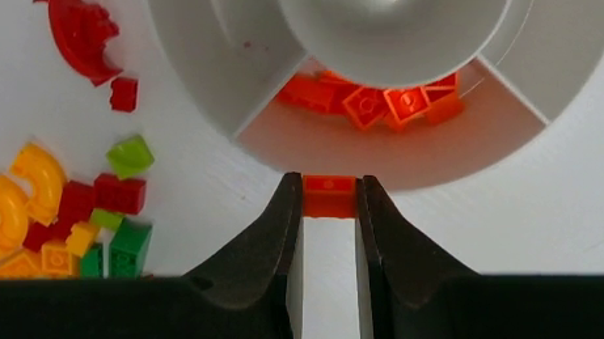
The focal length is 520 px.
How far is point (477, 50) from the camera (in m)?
0.134
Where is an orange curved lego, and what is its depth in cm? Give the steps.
Position in the image: (36, 166)
Opposite edges: (26, 146), (55, 216)
Size in pixels = √((55 - 26)² + (216 - 146)²) = 76 px
Actual size ≈ 4.0 cm
Distance = focal length × actual size / size in pixels = 520 × 4.0 / 76 = 27.4 cm
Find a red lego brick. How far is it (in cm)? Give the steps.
Position in the image: (119, 196)
Opposite edges: (96, 190), (144, 199)
Size in pixels = √((144 - 96)² + (199 - 190)²) = 49 px
Actual size ≈ 2.5 cm
Distance = focal length × actual size / size in pixels = 520 × 2.5 / 49 = 26.5 cm
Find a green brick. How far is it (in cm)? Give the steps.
Position in the image: (129, 157)
Opposite edges: (111, 167), (149, 148)
Size in pixels = √((149 - 111)² + (167 - 148)²) = 42 px
Actual size ≈ 2.0 cm
Distance = focal length × actual size / size in pixels = 520 × 2.0 / 42 = 24.8 cm
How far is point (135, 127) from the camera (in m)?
0.264
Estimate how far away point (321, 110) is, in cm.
22.0
